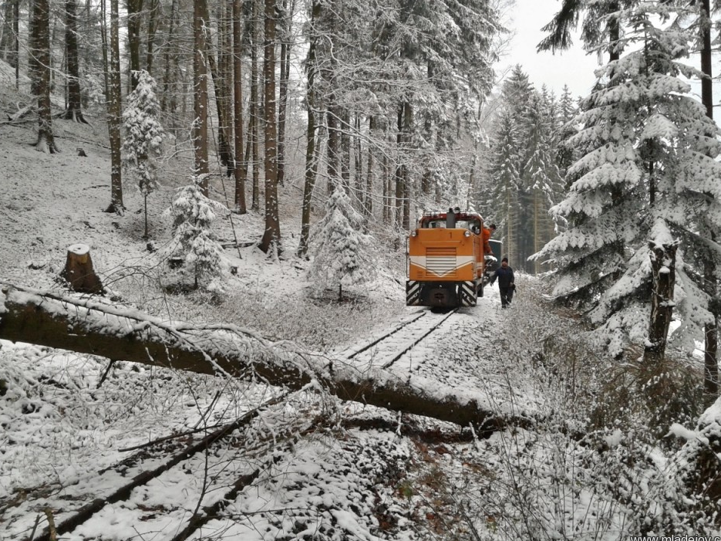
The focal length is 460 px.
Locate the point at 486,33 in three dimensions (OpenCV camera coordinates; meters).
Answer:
(5.96, -11.27, 21.76)

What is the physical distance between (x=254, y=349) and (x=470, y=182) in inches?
905

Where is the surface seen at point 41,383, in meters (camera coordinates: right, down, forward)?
(-3.53, 1.24, 4.96)

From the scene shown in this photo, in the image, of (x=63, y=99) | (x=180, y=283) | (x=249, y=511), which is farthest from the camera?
(x=63, y=99)

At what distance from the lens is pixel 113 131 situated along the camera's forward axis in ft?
51.6

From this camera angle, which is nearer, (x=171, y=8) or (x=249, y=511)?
(x=249, y=511)

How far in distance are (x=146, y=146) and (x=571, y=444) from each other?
1514 cm

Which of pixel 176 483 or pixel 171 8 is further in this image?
pixel 171 8

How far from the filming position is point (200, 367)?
4.24m

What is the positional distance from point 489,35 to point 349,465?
74.6 feet

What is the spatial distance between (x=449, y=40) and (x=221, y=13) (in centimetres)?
1060

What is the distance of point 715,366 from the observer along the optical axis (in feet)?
25.7

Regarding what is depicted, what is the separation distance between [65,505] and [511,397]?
4955mm

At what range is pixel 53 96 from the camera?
1257 inches

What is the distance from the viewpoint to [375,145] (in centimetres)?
1497

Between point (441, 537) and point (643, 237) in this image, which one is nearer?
point (441, 537)

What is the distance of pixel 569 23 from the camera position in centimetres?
1325

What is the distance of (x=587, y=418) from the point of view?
16.9 ft

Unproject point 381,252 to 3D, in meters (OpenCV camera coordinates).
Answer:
(0.73, -0.64, 16.35)

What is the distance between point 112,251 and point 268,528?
1239 centimetres

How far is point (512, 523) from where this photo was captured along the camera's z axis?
3.35m

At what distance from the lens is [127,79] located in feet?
88.0

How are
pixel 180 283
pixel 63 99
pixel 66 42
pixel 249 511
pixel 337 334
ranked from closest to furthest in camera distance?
pixel 249 511 < pixel 337 334 < pixel 180 283 < pixel 66 42 < pixel 63 99
